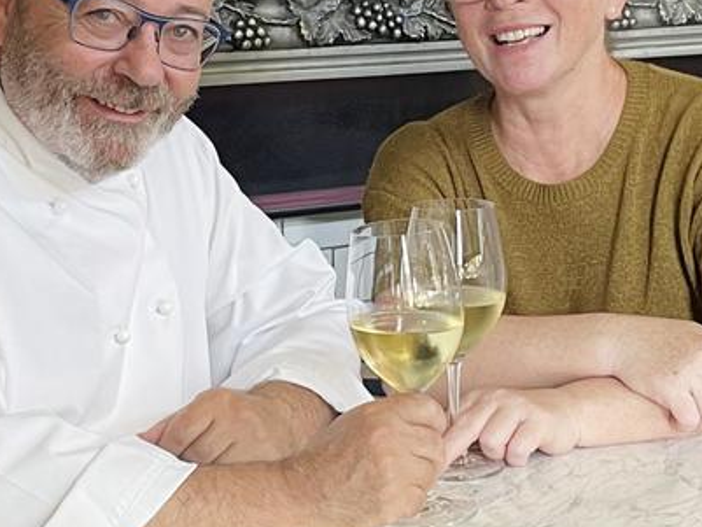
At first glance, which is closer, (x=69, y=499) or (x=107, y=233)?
(x=69, y=499)

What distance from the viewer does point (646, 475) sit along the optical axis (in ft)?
4.77

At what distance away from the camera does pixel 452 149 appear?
208 cm

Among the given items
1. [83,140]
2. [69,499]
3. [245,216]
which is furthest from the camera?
[245,216]

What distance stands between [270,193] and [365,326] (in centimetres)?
106

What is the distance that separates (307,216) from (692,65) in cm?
65

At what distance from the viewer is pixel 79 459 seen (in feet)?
4.35

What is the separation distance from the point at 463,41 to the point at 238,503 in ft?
2.87

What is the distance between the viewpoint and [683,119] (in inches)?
78.9

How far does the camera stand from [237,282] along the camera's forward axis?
6.19 ft

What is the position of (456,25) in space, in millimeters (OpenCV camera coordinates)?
(131, -297, 2232)

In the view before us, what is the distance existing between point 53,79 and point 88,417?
315mm

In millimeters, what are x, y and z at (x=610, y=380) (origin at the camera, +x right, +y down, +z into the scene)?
(236, 107, 1643)

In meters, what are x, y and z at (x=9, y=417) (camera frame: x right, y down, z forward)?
(-0.26, 0.12, 1.36)

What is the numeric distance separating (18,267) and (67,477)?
31 centimetres

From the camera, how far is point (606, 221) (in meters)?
2.02

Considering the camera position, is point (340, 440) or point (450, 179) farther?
point (450, 179)

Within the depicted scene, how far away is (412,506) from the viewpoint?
133 centimetres

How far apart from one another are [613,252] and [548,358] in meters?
0.30

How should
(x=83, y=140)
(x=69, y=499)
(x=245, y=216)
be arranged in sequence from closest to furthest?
(x=69, y=499), (x=83, y=140), (x=245, y=216)

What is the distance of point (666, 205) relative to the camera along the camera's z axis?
6.53 ft

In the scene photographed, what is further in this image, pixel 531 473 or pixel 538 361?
pixel 538 361

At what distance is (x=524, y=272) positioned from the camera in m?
2.03
